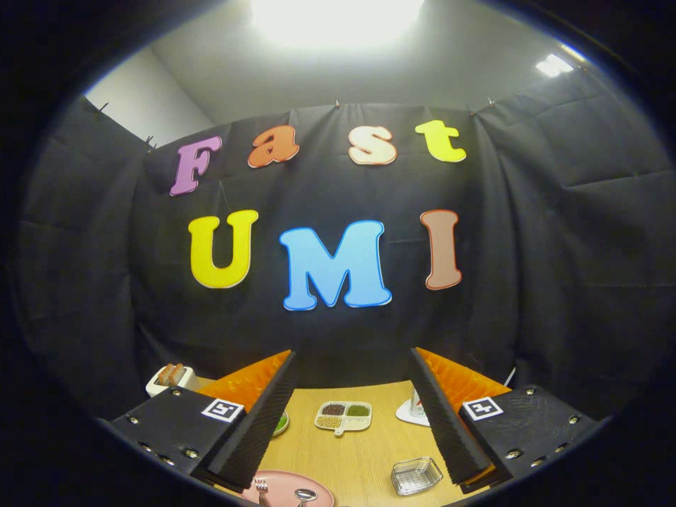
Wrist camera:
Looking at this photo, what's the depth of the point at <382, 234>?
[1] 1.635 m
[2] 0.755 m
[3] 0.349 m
2

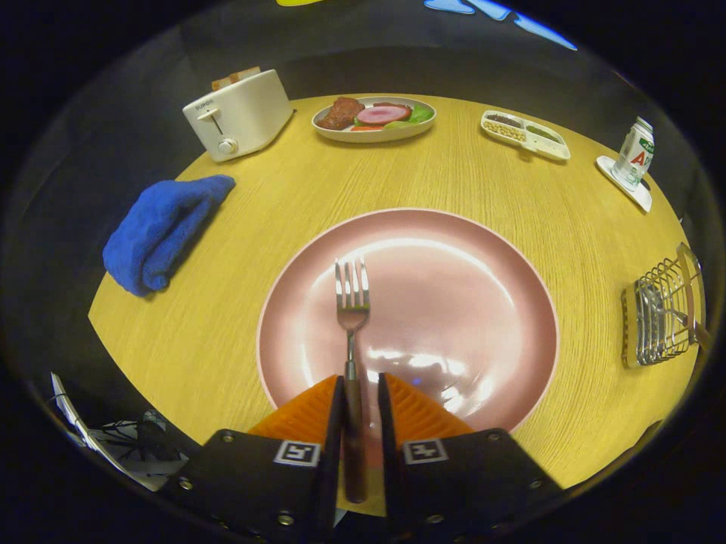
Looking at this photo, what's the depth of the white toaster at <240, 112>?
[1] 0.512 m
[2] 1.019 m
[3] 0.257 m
3

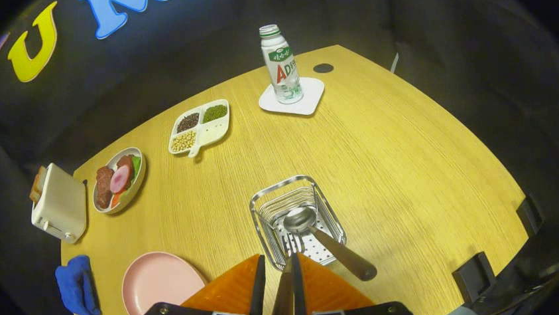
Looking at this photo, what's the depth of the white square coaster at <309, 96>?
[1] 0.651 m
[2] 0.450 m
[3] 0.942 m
2

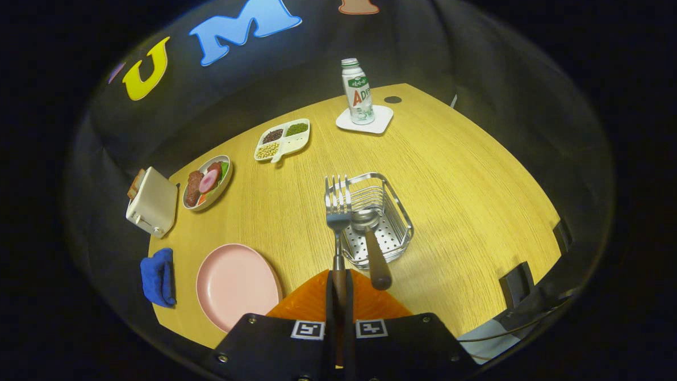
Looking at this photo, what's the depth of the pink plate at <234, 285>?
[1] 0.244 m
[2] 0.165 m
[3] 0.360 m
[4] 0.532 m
1

